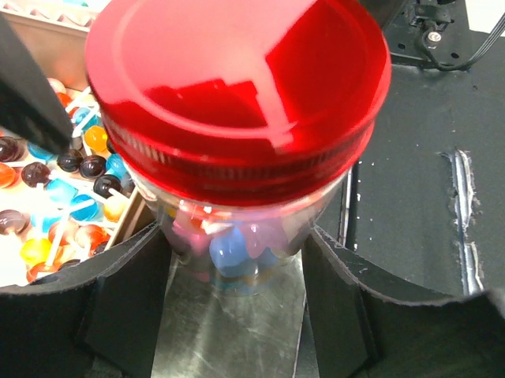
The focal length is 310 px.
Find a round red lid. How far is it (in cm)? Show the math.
Pixel: (239, 102)
Opposite edges: (99, 102), (382, 102)
Apparent size = 382 - 99 = 283 px
Actual size ≈ 5.4 cm
Depth = focal length · actual size / apparent size = 310 · 5.4 / 283 = 5.9 cm
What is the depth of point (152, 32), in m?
0.066
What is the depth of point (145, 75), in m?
0.060
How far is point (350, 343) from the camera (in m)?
0.077
